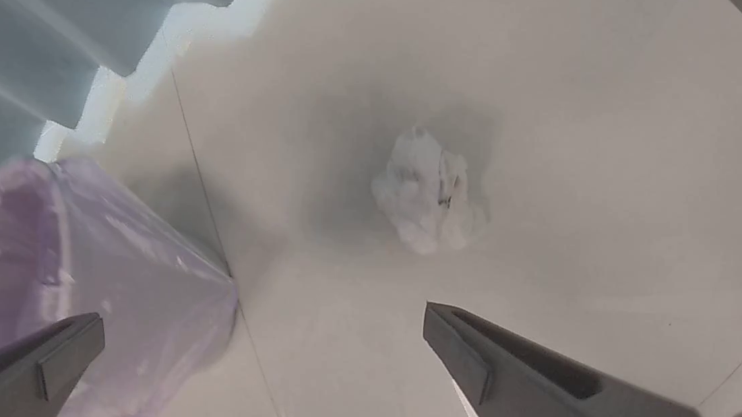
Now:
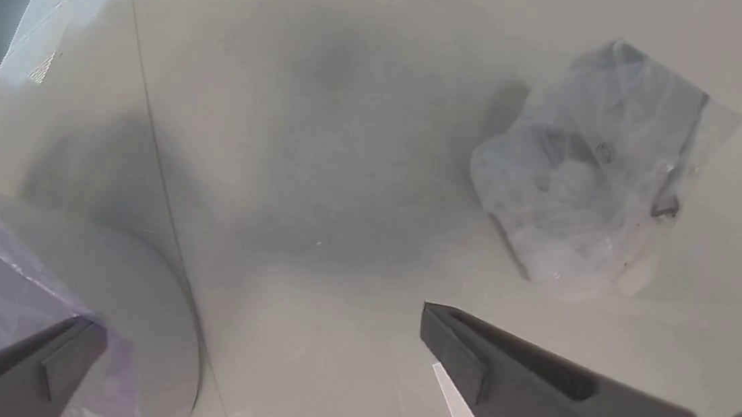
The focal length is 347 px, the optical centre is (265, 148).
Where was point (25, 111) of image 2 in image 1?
[102, 162]
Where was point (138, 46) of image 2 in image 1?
[183, 119]
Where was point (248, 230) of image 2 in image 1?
[259, 227]
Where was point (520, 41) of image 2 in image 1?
[408, 110]
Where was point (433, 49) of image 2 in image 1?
[357, 119]
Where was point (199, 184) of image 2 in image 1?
[230, 204]
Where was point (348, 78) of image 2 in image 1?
[311, 139]
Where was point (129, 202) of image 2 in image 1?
[187, 218]
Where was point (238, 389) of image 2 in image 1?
[258, 317]
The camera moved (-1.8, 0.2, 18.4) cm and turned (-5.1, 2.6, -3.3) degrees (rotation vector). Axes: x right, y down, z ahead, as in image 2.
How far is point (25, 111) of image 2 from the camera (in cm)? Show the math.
Same point in image 1: (102, 162)
Lens distortion: too large to triangulate
Depth ≈ 36.2 cm
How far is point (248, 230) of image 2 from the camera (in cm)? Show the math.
Same point in image 1: (259, 227)
Lens distortion: small
Without the rotation = (259, 227) rotated by (5.1, -2.6, 3.3) degrees = (240, 194)
Shift in y = 194 - 230 = -36 px
Pixels from centre = 194 - 148 = 46 px
Depth = (focal length * move down - pixels from centre * move ahead) / shift = (347 * 0.2 - 46 * 18.4) / (-36) = (69.4 - 846.4) / (-36) = -777 / (-36) = 21.6 cm
